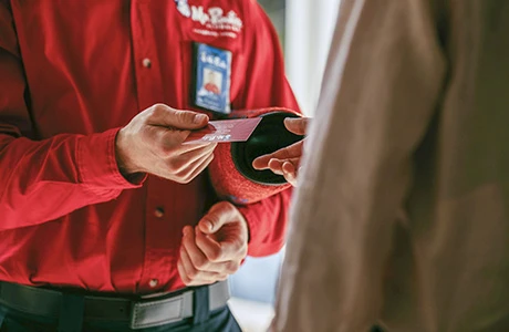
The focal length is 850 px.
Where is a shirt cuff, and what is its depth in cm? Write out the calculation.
Position in the image: (102, 164)
Opposite edges: (86, 136), (117, 190)
Span in the image = sqrt((117 - 86)^2 + (190 - 136)^2) = 62 px
Actual span: about 7.6 cm
Distance from the camera = focal length * actual span / span in the image = 850 * 7.6 / 62 = 104.2 cm
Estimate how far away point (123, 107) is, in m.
1.14
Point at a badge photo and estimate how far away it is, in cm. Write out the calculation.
Position in the image: (211, 79)
Opposite edges: (208, 45), (214, 111)
Span in the image = sqrt((214 - 208)^2 + (111 - 45)^2) = 66 px
Actual span: about 9.2 cm
Distance from the camera = focal length * actual span / span in the image = 850 * 9.2 / 66 = 118.5 cm
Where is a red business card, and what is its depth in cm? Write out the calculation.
Position in the image: (225, 131)
Opposite edges: (184, 141), (259, 122)
Span in the image = sqrt((259 - 184)^2 + (141 - 122)^2) = 77 px
Actual span: about 8.7 cm
Distance from the camera = focal length * actual span / span in the image = 850 * 8.7 / 77 = 96.0 cm
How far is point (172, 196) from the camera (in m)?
1.15
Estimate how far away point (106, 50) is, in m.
1.14
